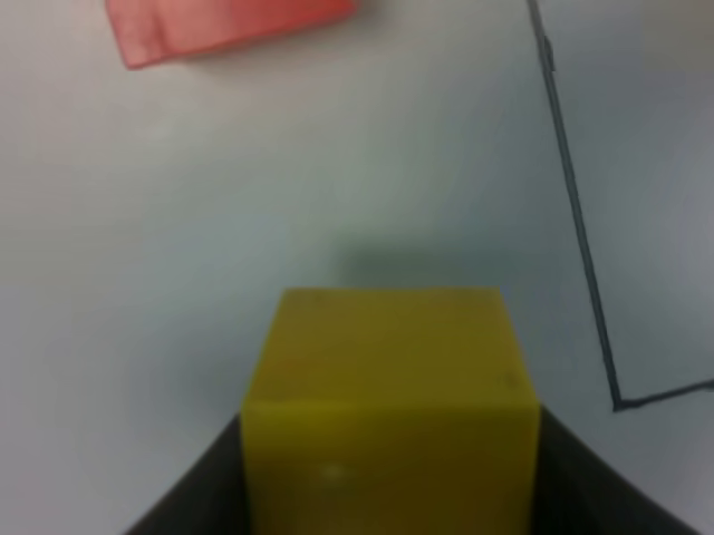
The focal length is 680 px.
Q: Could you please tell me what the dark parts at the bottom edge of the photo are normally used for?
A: They appear to be parts of a gripper, which is normally used for grasping and holding objects.
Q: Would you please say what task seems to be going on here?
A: The gripper seems to be picking up, moving or placing a yellow block over a pale surface.
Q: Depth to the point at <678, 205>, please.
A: 6.9 in
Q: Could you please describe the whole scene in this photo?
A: A yellow block-like object fills the lower middle of the view, with dark gripper parts on either side of it. Below is a pale, blurry surface marked with thin dark lines that meet at a corner. Part of a red, straight-edged object is visible at the top left.
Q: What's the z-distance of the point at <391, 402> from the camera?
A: 4.0 in
